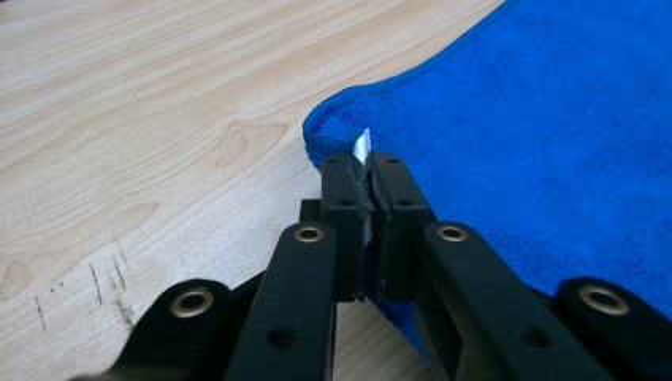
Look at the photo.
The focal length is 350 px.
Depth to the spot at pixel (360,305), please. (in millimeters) 127 millimeters or so.
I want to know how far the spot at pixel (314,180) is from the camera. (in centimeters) Roughly 15.2 centimeters from the viewpoint.
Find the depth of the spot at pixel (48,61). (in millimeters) The spot at pixel (48,61) sits about 188 millimeters away.
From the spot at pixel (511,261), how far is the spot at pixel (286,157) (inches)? Somewhere around 4.1 inches.
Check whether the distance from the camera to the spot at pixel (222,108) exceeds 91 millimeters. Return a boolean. True
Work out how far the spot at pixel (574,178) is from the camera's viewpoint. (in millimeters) Looks like 150 millimeters.
